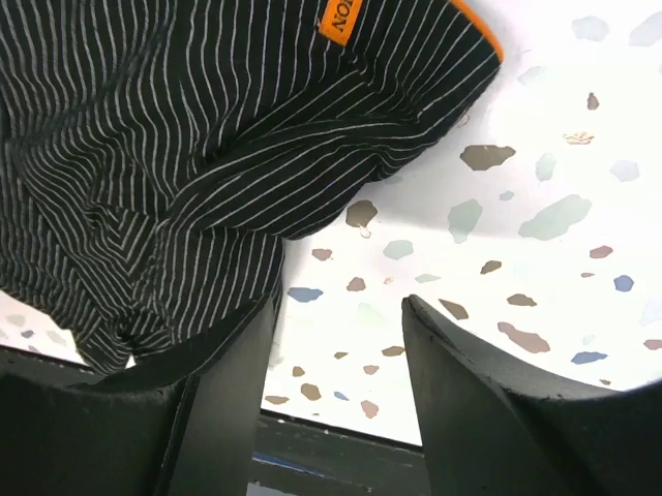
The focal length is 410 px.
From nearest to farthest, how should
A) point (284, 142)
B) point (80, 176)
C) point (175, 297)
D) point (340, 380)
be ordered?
point (284, 142) < point (80, 176) < point (175, 297) < point (340, 380)

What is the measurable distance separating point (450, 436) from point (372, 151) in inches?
3.81

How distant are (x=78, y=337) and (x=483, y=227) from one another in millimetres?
263

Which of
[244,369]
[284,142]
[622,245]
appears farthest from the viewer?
[622,245]

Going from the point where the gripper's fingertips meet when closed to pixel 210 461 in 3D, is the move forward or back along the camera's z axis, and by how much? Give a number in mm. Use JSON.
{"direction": "back", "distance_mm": 69}

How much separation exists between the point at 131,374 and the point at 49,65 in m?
0.150

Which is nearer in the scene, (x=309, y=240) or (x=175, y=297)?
(x=309, y=240)

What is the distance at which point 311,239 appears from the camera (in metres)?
0.196

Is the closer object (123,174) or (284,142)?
(284,142)

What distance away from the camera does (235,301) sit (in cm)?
21.3

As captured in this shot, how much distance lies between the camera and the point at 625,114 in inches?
5.36

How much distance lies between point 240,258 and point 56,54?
0.110 meters

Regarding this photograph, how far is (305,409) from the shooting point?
0.942 ft

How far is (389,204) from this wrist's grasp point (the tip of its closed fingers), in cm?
5.3

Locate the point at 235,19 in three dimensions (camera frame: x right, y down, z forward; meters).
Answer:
(-0.034, -0.078, 0.133)

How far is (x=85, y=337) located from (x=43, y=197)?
0.104 m

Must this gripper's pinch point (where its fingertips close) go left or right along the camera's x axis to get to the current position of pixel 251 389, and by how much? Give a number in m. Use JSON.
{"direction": "left", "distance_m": 0.023}

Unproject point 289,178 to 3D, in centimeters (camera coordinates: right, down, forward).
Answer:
(-1.8, -2.8, 15.0)

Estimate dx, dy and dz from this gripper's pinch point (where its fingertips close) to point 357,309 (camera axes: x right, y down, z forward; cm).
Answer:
(1.1, 1.1, 6.8)

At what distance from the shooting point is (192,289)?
0.211 m

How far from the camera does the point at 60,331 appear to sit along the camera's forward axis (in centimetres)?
29.3

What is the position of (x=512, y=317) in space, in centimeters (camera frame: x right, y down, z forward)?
(8.5, 3.1, 19.9)

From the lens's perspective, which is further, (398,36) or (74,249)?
(74,249)

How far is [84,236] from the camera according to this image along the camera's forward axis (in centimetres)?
22.0

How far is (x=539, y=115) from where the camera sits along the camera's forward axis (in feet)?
0.466

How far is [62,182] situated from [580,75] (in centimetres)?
22.5

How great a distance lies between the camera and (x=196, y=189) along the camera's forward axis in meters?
0.161
